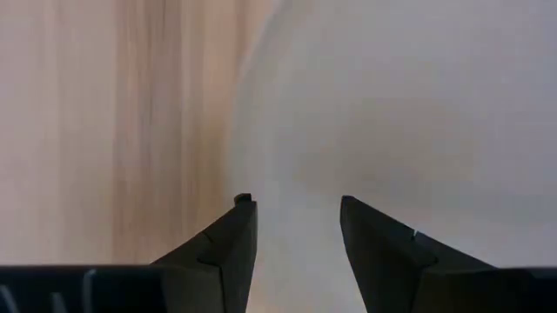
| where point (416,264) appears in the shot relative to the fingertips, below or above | below |
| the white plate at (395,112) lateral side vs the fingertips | right |
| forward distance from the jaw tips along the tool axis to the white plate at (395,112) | 5.2 cm |
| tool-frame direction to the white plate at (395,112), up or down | up |
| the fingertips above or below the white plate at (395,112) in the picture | below |
